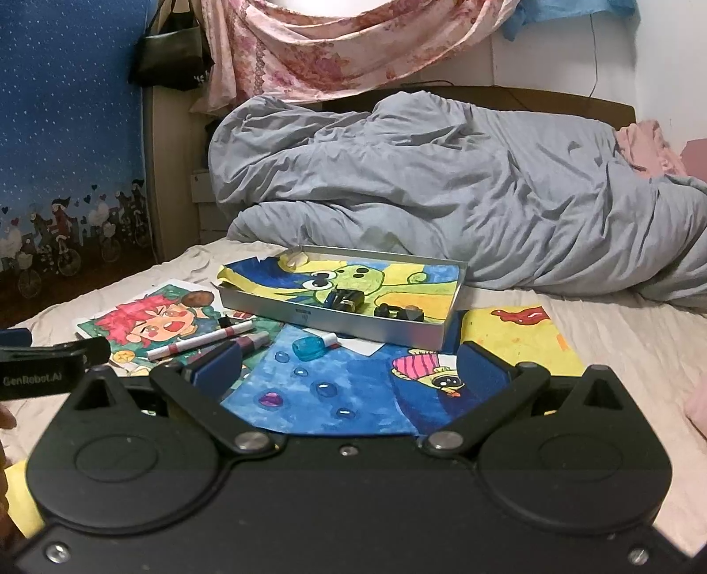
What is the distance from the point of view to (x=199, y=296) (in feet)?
1.744

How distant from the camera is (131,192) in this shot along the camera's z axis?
3.348 ft

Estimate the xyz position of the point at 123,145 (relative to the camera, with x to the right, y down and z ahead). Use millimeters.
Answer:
(-847, -460, 938)

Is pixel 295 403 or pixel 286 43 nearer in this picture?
pixel 295 403

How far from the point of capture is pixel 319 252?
68.8 cm

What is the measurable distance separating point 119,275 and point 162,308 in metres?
0.773

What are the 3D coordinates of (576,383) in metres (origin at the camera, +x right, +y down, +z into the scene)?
(0.064, 0.033, 0.074)

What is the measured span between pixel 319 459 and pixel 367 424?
0.229 m

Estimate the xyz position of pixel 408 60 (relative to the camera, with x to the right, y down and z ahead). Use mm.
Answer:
(219, -821, 1092)

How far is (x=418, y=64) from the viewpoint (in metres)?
1.084

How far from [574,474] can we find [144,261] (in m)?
1.402

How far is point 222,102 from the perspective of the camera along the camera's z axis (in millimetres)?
1146

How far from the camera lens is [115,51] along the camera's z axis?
0.754 m

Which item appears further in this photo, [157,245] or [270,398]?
[157,245]

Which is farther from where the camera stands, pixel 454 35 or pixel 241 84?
pixel 241 84

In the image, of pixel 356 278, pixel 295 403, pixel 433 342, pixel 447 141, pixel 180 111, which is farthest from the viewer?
pixel 180 111

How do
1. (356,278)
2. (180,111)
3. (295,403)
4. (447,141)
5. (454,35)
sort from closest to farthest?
(295,403)
(356,278)
(447,141)
(454,35)
(180,111)

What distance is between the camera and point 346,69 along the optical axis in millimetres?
1163

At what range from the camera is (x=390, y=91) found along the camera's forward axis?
1193 millimetres

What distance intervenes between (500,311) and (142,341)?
50.4cm

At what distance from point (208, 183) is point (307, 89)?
570 mm

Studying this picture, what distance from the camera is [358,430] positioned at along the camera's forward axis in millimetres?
253

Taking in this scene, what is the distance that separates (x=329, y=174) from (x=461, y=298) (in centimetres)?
42.2
